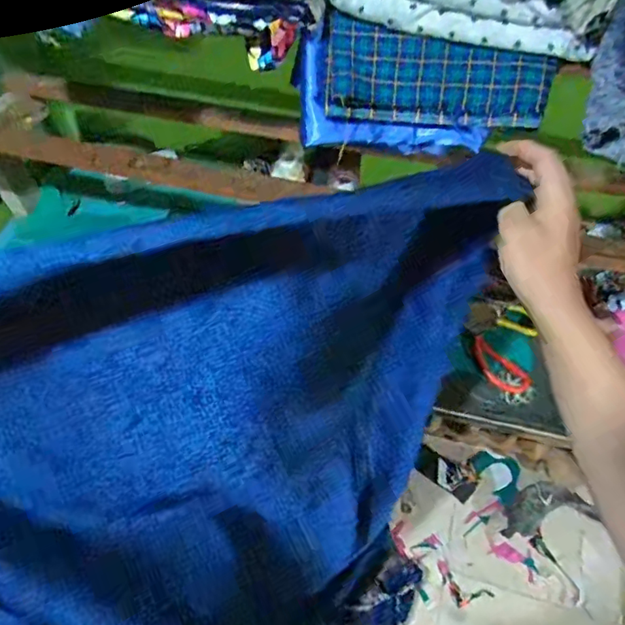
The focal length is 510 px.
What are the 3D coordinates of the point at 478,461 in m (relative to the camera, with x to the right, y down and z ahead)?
(0.445, 0.401, 1.384)

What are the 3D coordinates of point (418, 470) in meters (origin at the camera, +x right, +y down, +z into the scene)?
(0.274, 0.410, 1.340)

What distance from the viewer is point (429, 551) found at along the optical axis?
50.46 inches

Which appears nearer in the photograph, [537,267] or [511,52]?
[537,267]

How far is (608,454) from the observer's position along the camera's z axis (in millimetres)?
362

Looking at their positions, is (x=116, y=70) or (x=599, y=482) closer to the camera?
(x=599, y=482)

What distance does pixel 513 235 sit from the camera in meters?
0.36

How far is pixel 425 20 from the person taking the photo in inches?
18.22

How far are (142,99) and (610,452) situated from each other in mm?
886

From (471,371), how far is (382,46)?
0.51 meters

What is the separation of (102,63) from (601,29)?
766mm

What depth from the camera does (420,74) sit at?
1.599ft

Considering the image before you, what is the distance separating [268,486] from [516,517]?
923mm

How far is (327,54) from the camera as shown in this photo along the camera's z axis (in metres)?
0.49

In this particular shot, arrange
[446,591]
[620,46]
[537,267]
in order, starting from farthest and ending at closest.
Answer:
[446,591], [620,46], [537,267]

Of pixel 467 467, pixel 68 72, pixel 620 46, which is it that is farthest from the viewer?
pixel 467 467

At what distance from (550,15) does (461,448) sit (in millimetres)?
1122

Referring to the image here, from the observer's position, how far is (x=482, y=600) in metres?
1.23

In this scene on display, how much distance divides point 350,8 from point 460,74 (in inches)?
4.63

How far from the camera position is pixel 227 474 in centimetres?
61.1

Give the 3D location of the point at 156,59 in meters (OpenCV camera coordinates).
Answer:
(-0.266, -0.431, 0.874)

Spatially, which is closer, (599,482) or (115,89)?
(599,482)

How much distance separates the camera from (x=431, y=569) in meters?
1.26
